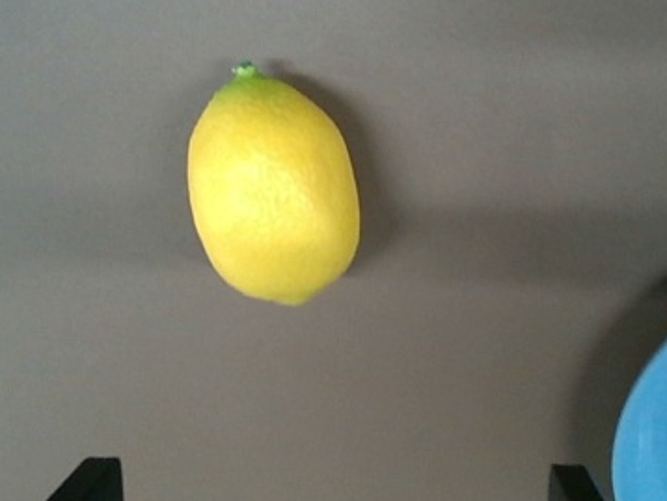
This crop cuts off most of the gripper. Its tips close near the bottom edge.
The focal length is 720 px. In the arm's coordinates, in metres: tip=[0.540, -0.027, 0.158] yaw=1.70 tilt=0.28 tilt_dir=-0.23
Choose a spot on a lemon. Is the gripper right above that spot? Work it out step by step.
Lemon: pixel (271, 179)
Where the gripper would land: (394, 242)
Offset right in the picture ≈ -0.037 m
Offset up in the picture ≈ 0.044 m
Picture right, in the arm's axes = (cos(yaw), sin(yaw)) = (cos(1.70), sin(1.70)) = (-0.129, 0.992)
Picture up, in the arm's axes = (-sin(yaw), cos(yaw)) = (-0.992, -0.129)
Move = offset right × picture right + offset up × picture up = -0.037 × (-0.129, 0.992) + 0.044 × (-0.992, -0.129) = (-0.039, -0.042) m
Goal = tip + move = (0.540, -0.027) + (-0.039, -0.042) = (0.501, -0.069) m
Distance to move = √((-0.039)² + (-0.042)²) = 0.057 m
Lined up (within 0.02 m)? 0.057 ≥ 0.02, so no
